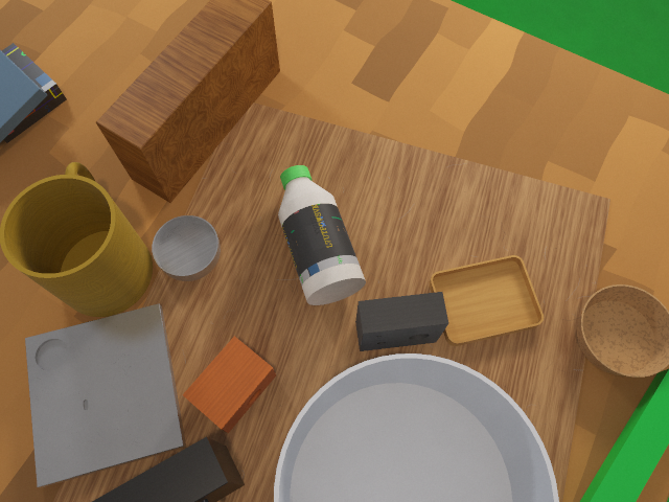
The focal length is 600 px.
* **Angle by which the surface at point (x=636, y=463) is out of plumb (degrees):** 90
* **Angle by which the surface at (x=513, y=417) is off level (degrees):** 90
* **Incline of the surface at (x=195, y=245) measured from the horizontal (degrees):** 0
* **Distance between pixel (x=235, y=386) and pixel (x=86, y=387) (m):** 0.14
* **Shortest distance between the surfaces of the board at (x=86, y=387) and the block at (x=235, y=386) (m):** 0.01
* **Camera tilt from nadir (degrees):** 22
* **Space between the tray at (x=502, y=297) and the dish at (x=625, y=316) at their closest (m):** 0.03
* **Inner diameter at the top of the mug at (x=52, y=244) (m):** 0.09
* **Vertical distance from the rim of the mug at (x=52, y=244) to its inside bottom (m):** 0.11
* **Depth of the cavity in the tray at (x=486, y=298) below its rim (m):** 0.01
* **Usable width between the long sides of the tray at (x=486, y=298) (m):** 0.07
